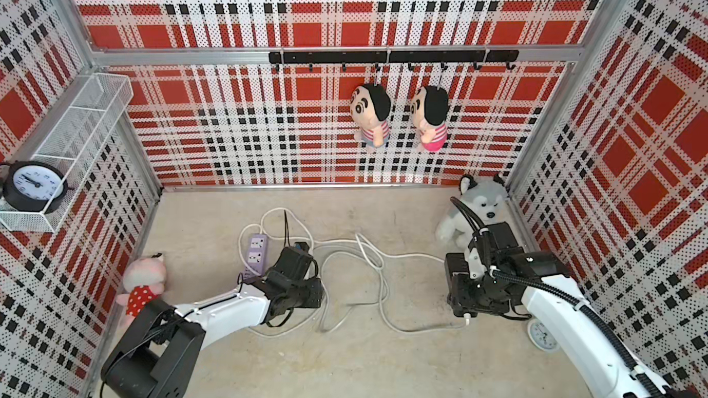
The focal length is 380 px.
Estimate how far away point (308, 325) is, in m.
0.929
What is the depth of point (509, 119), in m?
1.093
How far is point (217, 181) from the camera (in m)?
1.276
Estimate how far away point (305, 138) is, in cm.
115.6
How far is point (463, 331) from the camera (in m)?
0.921
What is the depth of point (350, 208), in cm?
118.4
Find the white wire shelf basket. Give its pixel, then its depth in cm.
(103, 100), 91.2 cm
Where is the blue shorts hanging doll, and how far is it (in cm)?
(370, 103), 92.5 cm
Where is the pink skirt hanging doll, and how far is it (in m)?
(429, 107), 0.949 m
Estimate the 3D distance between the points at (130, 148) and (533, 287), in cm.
107.3
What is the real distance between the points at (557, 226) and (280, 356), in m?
0.837
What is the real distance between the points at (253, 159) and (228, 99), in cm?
22.6
